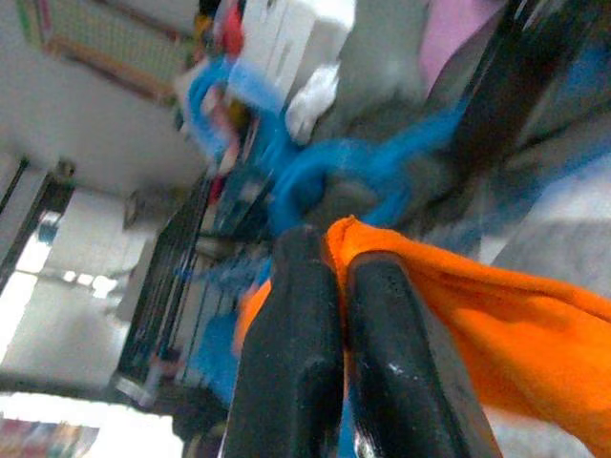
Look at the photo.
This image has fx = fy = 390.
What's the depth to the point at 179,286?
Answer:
The point at 179,286 sits about 85.2 cm away.
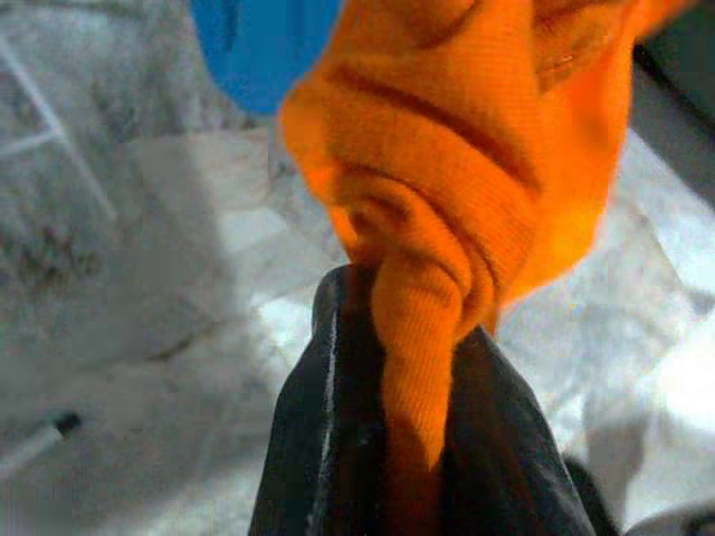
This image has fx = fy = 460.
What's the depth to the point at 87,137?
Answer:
The point at 87,137 sits about 97.1 cm away.
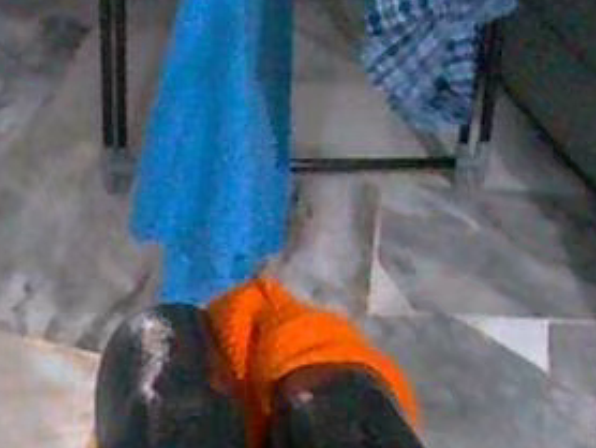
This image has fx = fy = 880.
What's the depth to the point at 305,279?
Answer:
The point at 305,279 sits about 120.8 cm away.
